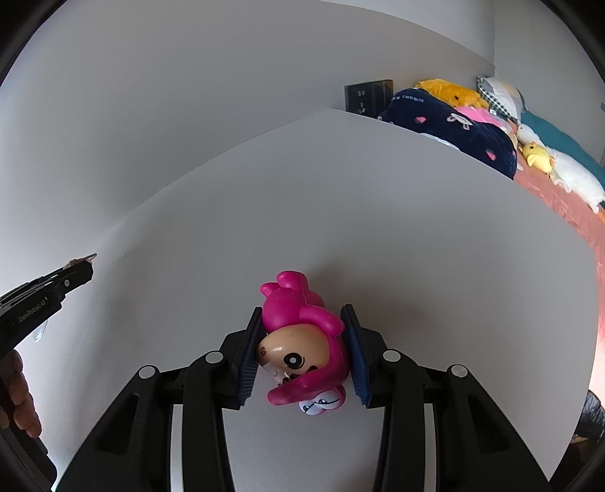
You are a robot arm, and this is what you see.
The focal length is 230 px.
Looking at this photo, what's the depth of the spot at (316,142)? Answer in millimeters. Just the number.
267
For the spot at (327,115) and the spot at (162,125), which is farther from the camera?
spot at (327,115)
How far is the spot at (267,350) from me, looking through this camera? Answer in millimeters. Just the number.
85
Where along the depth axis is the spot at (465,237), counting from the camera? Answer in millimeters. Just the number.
152
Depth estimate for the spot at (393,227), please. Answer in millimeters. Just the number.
167
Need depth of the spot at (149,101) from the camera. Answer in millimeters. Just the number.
176
